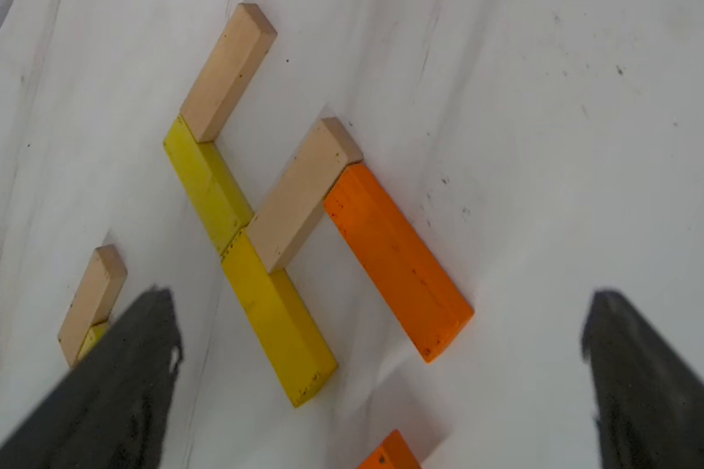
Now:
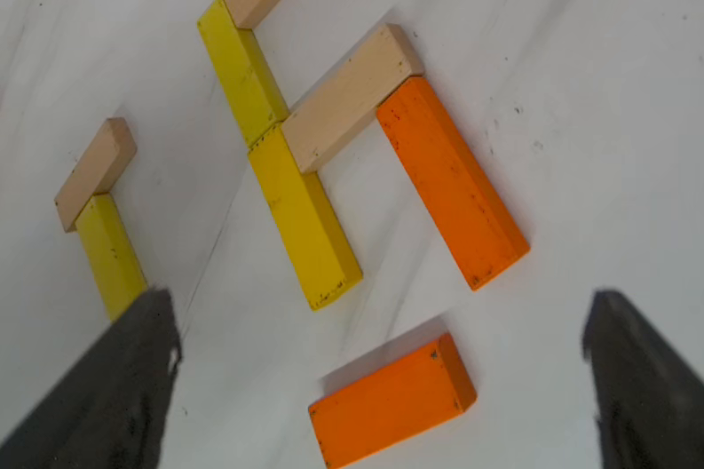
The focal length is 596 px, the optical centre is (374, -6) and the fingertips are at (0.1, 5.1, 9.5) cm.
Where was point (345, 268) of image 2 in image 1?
[318, 360]
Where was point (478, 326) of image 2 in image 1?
[439, 399]
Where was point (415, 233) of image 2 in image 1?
[375, 315]
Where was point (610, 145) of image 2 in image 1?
[524, 201]
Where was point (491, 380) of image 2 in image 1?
[459, 451]
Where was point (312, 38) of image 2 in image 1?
[264, 142]
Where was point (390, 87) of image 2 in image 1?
[332, 178]
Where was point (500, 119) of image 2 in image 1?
[431, 192]
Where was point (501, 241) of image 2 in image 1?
[443, 310]
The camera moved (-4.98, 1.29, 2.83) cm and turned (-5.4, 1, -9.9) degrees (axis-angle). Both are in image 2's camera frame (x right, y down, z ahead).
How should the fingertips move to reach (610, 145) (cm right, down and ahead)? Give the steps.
Match in image 1: (524, 201)
Lens distortion: small
Corrected for the turn = (524, 201) rotated by (5.4, -1, 9.9) degrees = (477, 160)
Shift in x = 477 − 610 = -133 px
Pixels from centre = 477 − 374 = 103 px
Depth = (focal length × move right − pixels from centre × move ahead) / shift = (596 × (-4.98) − 103 × 2.83) / (-133) = (-2968.08 − 291.49) / (-133) = -3259.57 / (-133) = 24.5 cm
Right of the camera ≈ 9.7 cm
Down from the camera ≈ 5.8 cm
Offset = (right, down, depth) − fingertips = (9.7, 5.8, 24.5) − (0.1, 5.1, 9.5) = (9.6, 0.7, 15.0) cm
Between the fingers? no
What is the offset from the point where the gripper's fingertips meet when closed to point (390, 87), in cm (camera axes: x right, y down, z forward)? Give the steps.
Match in image 1: (332, 178)
Lens distortion: small
Corrected for the turn = (332, 178) rotated by (5.4, -1, 9.9) degrees = (297, 108)
Shift in x = 297 − 390 = -93 px
Pixels from centre = 297 − 374 = -77 px
Depth = (focal length × move right − pixels from centre × move ahead) / shift = (596 × (-4.98) − (-77) × 2.83) / (-93) = (-2968.08 − (-217.91)) / (-93) = -2750.17 / (-93) = 29.6 cm
Right of the camera ≈ 0.8 cm
Down from the camera ≈ 4.3 cm
Offset = (right, down, depth) − fingertips = (0.8, 4.3, 29.6) − (0.1, 5.1, 9.5) = (0.7, -0.8, 20.1) cm
Between the fingers? no
